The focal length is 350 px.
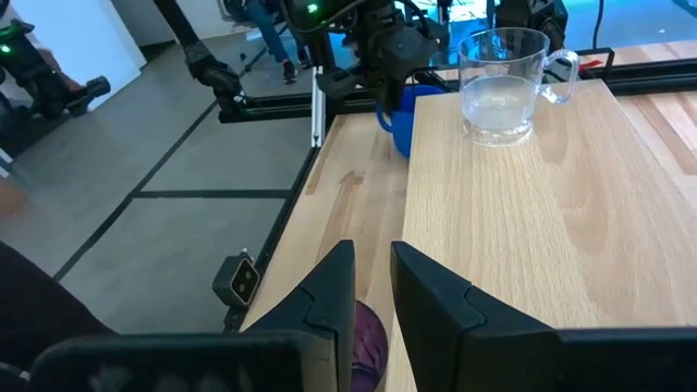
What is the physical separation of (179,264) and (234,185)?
56.4 cm

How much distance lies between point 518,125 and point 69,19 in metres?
4.24

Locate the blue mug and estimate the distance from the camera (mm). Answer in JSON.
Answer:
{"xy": [398, 123], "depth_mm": 541}

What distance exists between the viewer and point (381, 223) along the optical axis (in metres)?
0.49

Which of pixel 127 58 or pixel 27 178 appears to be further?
pixel 127 58

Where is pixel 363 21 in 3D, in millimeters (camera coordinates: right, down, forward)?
(18, -204, 414)

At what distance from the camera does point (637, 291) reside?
0.21 meters

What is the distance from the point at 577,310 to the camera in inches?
8.19

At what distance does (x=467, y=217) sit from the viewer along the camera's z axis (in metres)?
0.28

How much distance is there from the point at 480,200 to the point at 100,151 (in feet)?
10.70

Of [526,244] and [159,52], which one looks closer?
[526,244]

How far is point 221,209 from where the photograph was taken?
1.95m

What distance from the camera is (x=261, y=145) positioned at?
7.748 ft

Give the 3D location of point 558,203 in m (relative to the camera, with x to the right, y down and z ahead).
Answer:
(0.160, 0.006, 0.268)

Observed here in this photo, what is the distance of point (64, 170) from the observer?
2.70 m

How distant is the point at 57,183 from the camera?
256.3cm

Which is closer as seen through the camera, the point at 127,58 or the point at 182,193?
the point at 182,193

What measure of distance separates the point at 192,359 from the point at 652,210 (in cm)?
30.9
